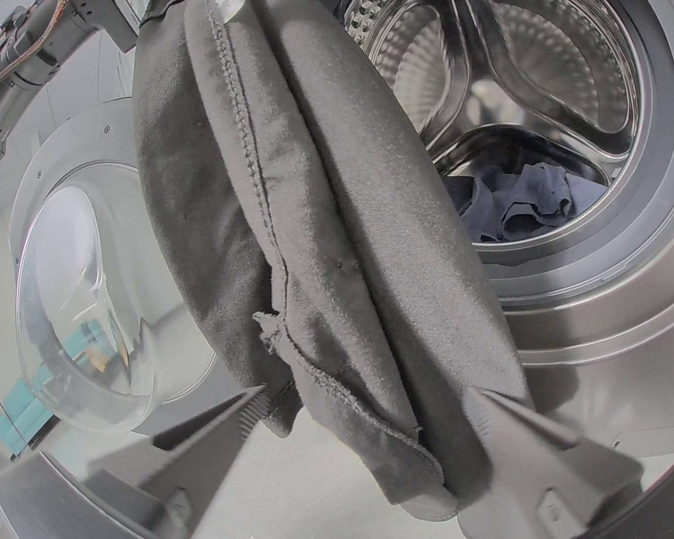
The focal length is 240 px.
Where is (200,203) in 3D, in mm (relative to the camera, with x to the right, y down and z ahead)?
(-59, -28, 93)

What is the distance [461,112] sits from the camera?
1.010ft

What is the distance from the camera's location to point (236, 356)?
100 millimetres

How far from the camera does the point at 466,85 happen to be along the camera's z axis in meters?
0.28

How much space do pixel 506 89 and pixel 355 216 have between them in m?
0.39

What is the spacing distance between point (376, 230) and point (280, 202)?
0.03 metres

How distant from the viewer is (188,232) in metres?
0.09

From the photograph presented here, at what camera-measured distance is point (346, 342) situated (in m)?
0.08

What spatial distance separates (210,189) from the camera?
0.09 m

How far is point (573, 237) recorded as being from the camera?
0.14 m

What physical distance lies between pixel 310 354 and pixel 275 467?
53.5 centimetres

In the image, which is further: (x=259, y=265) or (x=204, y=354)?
(x=204, y=354)

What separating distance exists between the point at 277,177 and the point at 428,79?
421 millimetres

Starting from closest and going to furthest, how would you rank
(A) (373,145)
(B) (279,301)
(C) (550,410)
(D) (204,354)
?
(A) (373,145)
(B) (279,301)
(C) (550,410)
(D) (204,354)

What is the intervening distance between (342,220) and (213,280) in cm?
6.3

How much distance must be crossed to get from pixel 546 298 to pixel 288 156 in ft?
0.60

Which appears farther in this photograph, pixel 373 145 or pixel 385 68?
pixel 385 68

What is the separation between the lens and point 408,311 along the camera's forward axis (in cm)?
8.0

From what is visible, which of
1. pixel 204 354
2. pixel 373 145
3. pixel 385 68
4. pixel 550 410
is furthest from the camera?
pixel 385 68

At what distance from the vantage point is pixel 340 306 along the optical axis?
3.02 inches

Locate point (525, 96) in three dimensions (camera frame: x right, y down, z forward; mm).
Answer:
(270, -259, 232)

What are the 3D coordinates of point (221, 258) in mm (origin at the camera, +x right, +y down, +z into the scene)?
(-51, -5, 99)
